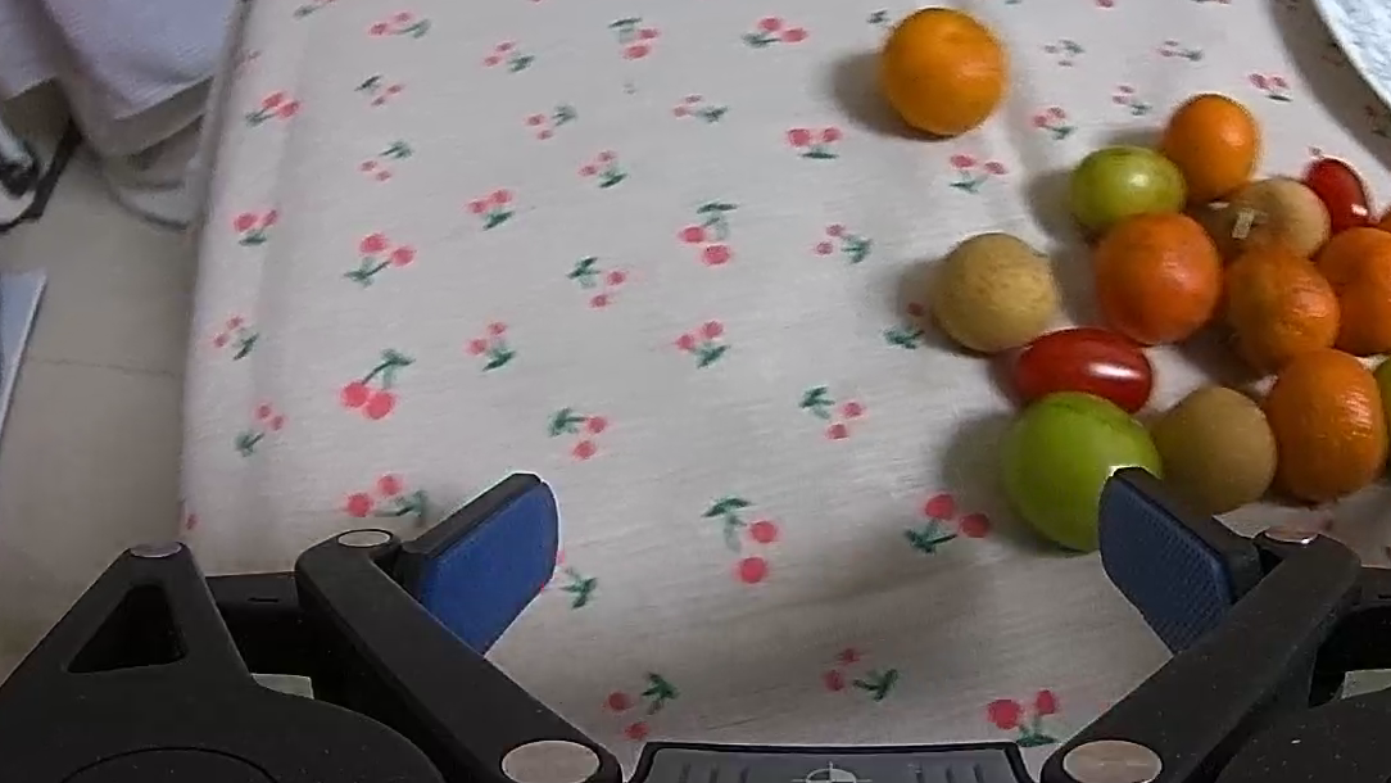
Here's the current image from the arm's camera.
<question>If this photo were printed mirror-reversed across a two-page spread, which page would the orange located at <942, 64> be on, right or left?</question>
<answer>left</answer>
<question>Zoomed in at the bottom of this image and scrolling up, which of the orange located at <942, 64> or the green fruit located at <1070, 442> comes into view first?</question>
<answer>the green fruit</answer>
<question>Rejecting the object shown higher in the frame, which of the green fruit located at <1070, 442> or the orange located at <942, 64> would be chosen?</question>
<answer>the green fruit</answer>
